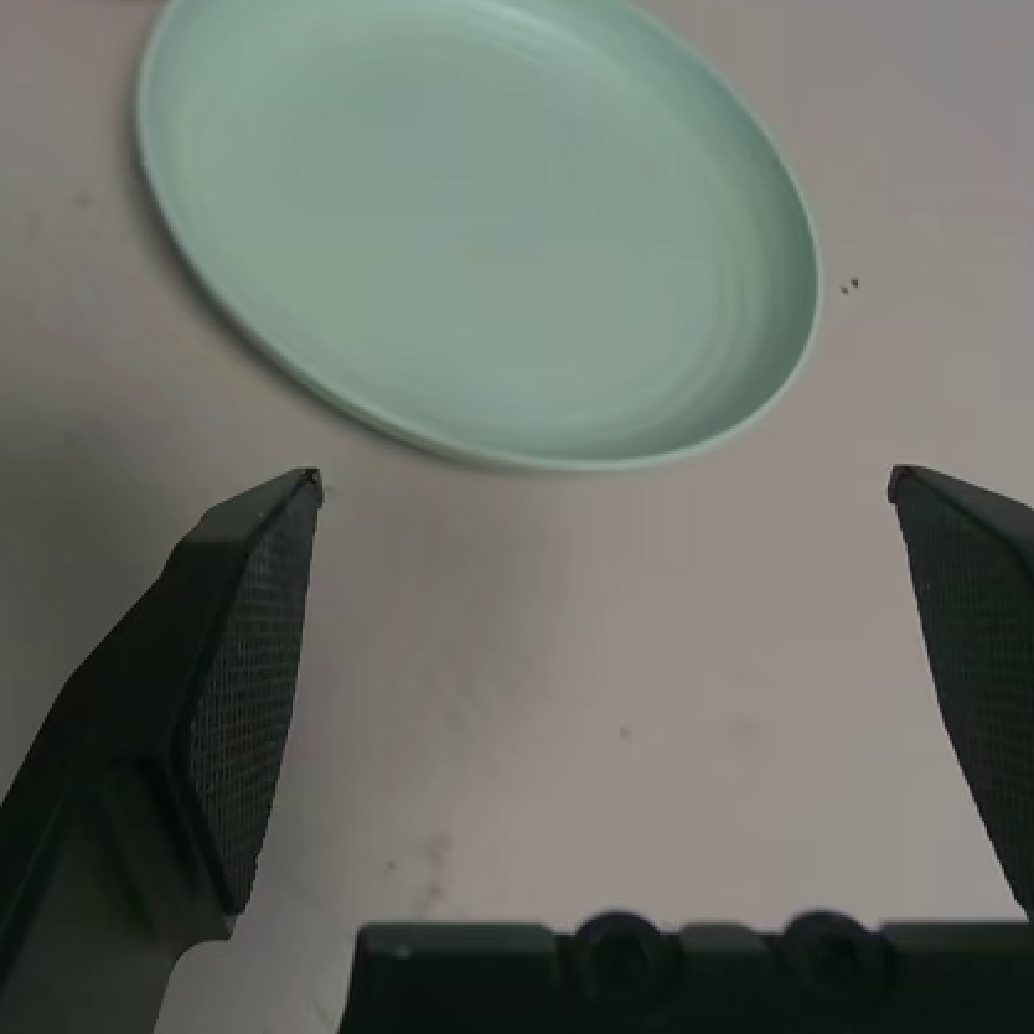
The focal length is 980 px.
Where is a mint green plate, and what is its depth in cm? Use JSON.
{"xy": [479, 184], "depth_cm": 27.5}
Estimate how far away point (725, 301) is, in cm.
27.7
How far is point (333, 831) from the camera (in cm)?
18.3
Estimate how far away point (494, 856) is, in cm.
18.9
